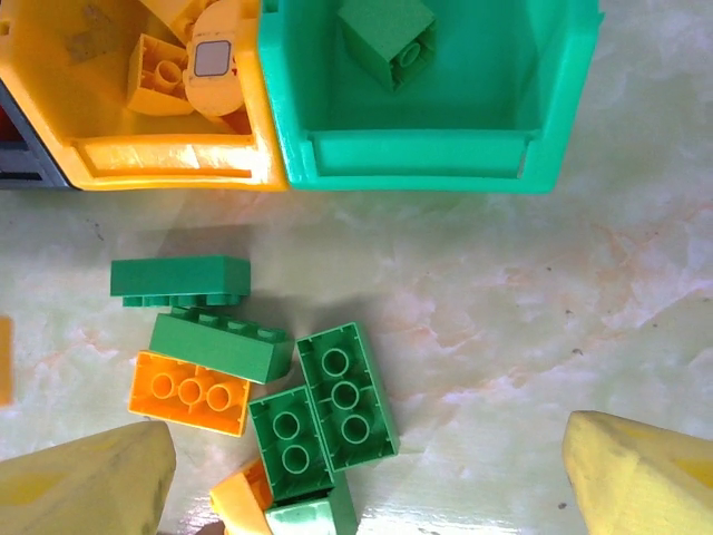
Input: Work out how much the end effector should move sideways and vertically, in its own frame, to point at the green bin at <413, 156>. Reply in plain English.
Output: The sideways and vertical offset from the gripper's axis to the green bin at <413, 156> is 0.9 inches right and 1.4 inches up.
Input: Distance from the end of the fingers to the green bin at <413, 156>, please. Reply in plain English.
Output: The green bin at <413, 156> is located 5.2 inches from the end effector's fingertips.
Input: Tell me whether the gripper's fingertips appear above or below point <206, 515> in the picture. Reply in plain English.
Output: In the picture, the gripper's fingertips are above point <206, 515>.
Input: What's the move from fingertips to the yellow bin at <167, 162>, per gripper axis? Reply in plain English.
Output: The TCP reaches the yellow bin at <167, 162> after a tool-frame translation of 3.8 inches left, 1.2 inches up and 5.8 inches forward.
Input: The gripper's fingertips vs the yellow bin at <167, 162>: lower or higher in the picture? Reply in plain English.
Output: The gripper's fingertips are lower in the picture.
